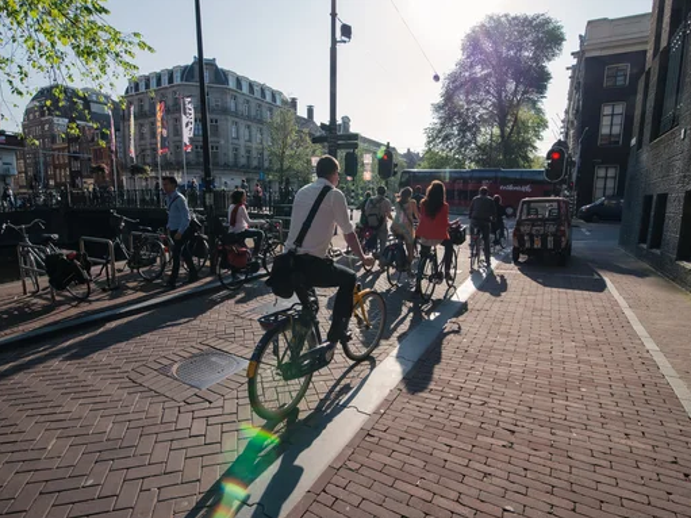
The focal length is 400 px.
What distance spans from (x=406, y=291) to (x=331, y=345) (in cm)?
407

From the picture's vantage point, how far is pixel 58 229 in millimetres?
25069

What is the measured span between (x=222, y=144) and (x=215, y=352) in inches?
2251

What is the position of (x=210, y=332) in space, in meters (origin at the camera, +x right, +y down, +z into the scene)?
(-1.78, 0.95, 5.20)

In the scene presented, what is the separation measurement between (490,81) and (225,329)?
39355 mm

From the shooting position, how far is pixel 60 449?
276 centimetres

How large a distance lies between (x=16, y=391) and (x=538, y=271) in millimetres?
10013

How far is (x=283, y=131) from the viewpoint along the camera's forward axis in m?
45.7

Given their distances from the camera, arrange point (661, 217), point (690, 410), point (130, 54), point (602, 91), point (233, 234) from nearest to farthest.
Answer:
point (690, 410)
point (130, 54)
point (233, 234)
point (661, 217)
point (602, 91)

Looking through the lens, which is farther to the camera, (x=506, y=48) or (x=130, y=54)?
(x=506, y=48)

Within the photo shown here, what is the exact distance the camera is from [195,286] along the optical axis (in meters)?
7.43

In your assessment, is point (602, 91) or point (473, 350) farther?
point (602, 91)

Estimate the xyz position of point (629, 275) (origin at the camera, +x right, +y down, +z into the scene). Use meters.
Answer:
(6.51, 0.37, 9.28)

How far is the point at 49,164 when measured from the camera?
71.4m

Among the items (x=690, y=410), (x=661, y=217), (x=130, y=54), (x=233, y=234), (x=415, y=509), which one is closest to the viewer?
(x=415, y=509)

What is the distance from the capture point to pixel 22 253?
6.71 m

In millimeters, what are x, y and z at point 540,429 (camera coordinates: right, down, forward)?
(1480, 1296, 3076)

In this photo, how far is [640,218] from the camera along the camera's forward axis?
11.7 meters

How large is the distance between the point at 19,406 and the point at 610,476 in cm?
449

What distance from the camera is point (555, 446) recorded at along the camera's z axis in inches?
113

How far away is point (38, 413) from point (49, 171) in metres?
87.8

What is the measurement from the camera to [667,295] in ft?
24.1
